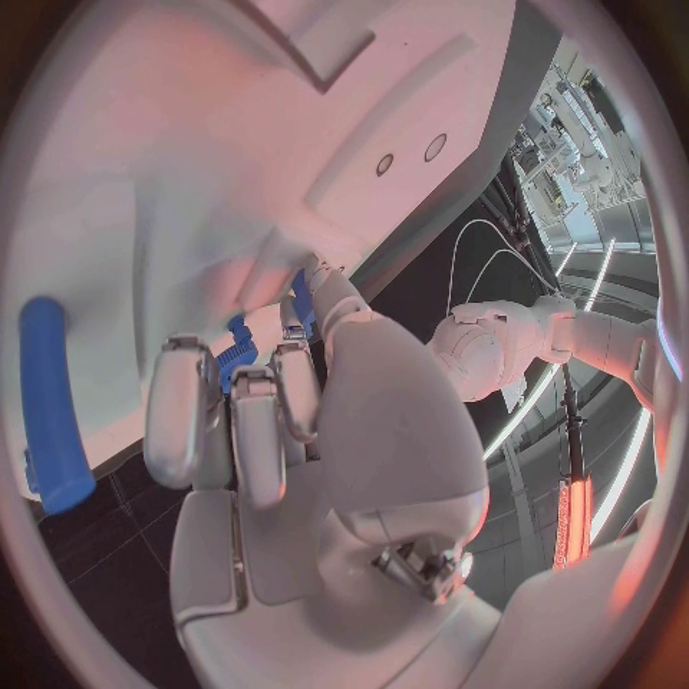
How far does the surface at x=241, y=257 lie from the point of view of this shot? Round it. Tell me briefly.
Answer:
Looks like 0.09 metres.
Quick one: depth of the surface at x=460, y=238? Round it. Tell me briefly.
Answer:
Roughly 0.52 metres from the viewpoint.
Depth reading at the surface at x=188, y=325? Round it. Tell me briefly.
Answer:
Maybe 0.09 metres.
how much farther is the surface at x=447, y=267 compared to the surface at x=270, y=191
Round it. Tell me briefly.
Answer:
I'd say 0.49 metres.
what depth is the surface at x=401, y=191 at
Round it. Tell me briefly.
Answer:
The surface at x=401, y=191 sits about 0.13 metres away.
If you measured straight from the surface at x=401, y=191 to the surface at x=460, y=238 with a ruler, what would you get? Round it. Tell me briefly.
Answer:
Straight line: 0.56 metres.
